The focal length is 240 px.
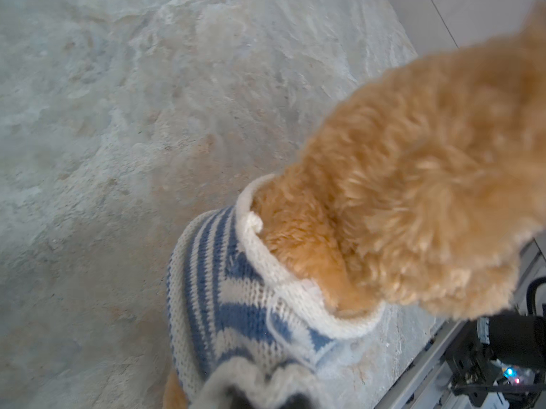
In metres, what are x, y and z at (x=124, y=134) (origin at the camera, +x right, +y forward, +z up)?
(-0.142, 0.230, 0.062)

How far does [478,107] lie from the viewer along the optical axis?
2.48 inches

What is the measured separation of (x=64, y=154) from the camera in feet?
0.67

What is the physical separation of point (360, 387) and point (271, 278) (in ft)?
0.85

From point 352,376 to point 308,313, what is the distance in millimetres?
237

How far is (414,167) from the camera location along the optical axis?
2.67 inches

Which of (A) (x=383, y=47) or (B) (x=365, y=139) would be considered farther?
(A) (x=383, y=47)

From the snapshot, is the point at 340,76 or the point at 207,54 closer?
the point at 207,54

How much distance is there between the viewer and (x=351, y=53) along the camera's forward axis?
1.477ft

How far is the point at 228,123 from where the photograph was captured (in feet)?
0.94

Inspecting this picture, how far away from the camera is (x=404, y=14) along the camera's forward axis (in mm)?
629

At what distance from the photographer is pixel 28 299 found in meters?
0.16

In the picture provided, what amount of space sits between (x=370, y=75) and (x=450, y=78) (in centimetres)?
45.2

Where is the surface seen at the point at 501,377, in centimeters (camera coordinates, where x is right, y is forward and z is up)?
(34.4, 35.6, -24.4)

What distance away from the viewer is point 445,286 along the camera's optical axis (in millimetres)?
77

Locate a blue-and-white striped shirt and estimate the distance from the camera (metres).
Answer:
(233, 288), 0.083 metres

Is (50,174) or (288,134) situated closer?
(50,174)

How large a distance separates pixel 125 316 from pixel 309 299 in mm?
175
